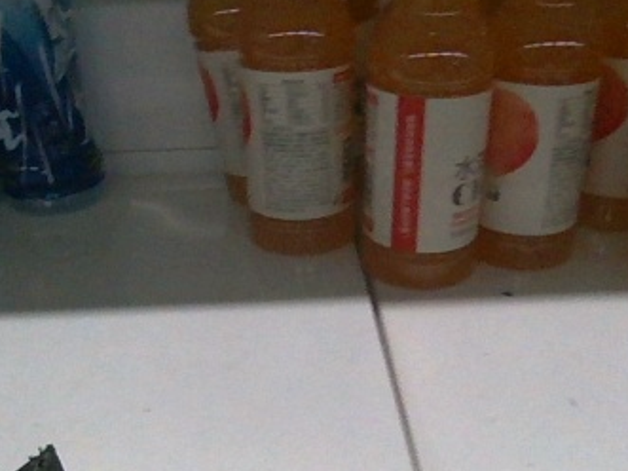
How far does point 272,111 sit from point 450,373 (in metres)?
0.165

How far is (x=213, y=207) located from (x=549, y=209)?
8.55 inches

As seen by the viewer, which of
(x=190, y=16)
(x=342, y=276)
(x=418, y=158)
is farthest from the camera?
(x=190, y=16)

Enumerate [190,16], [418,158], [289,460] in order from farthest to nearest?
[190,16] → [418,158] → [289,460]

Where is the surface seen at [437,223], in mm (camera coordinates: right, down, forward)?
(64, -5, 394)

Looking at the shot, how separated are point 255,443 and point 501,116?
0.693ft

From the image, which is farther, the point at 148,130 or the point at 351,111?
the point at 148,130

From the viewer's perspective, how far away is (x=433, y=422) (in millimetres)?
314

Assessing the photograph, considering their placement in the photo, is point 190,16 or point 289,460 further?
point 190,16

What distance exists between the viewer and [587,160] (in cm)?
41.4

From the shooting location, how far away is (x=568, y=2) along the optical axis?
1.252 ft

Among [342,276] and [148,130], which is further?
[148,130]

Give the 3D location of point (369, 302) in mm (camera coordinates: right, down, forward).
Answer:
(29, 36, 393)

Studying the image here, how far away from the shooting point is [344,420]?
1.004 feet

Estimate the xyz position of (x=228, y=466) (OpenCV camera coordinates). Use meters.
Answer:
(-0.032, 0.088, 0.283)

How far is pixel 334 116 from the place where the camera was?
413mm

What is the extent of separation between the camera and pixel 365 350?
35.4cm

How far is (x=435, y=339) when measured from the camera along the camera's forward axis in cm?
37.1

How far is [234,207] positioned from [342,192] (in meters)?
0.101

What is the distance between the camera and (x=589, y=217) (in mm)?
469

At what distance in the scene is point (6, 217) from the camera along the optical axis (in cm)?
50.3

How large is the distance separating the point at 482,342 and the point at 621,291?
0.311 feet

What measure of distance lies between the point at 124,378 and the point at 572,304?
0.229m
